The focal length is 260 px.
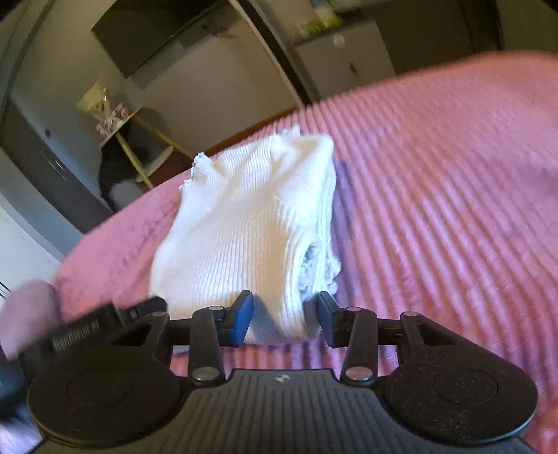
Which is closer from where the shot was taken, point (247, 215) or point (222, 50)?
point (247, 215)

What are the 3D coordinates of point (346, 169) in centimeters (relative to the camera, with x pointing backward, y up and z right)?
(-26.5, 7.4, 6.5)

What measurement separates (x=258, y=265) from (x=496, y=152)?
229mm

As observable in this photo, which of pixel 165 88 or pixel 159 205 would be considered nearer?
pixel 159 205

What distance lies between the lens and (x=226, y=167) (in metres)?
0.322

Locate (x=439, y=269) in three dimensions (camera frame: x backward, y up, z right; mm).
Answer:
(-158, -20, 106)

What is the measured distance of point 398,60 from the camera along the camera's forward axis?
4.118ft

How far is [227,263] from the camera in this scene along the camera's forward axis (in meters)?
0.164

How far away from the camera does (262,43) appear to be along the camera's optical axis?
1.089 metres

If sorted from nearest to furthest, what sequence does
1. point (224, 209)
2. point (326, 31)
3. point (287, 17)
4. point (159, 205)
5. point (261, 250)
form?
point (261, 250) → point (224, 209) → point (159, 205) → point (326, 31) → point (287, 17)

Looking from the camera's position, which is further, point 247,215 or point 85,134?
point 85,134

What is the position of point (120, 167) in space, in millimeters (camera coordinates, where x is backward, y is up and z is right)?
(-1682, 551, -1262)

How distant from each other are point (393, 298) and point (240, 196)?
169 millimetres

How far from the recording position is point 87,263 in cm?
55.7

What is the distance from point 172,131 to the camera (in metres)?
1.793

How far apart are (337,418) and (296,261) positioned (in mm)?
91

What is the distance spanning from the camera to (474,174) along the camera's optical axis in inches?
6.98

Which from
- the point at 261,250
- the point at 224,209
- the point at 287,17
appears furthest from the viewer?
the point at 287,17

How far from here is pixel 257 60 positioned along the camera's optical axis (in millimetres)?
1396

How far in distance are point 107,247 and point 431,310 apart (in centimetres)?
64.0

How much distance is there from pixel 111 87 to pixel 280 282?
2212 mm

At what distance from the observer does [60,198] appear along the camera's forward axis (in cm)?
219.8

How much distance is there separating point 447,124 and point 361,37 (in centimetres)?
104.1
